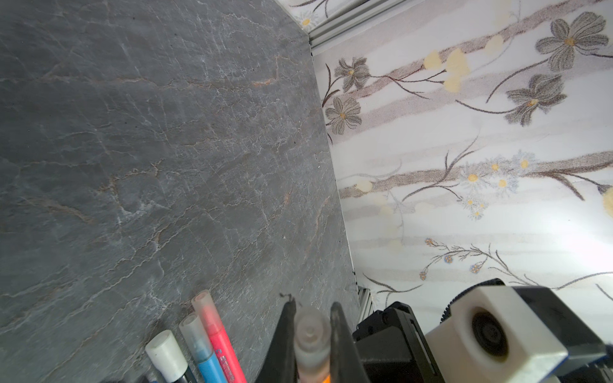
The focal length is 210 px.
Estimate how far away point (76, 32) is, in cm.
14.5
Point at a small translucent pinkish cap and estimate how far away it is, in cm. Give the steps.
Pixel: (203, 304)
Opposite edges: (198, 293), (215, 333)
Apparent size = √((215 − 198)² + (333 − 293)²) = 43 px
Physical size ≈ 3.7 cm
Distance from the camera = focal length × physical size / apparent size = 210 × 3.7 / 43 = 18.1 cm
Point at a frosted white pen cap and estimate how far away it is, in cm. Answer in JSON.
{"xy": [162, 350], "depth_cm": 15.3}
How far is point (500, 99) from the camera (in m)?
0.480
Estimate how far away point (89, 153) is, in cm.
14.2
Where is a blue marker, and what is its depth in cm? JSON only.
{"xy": [190, 326], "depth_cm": 17.5}
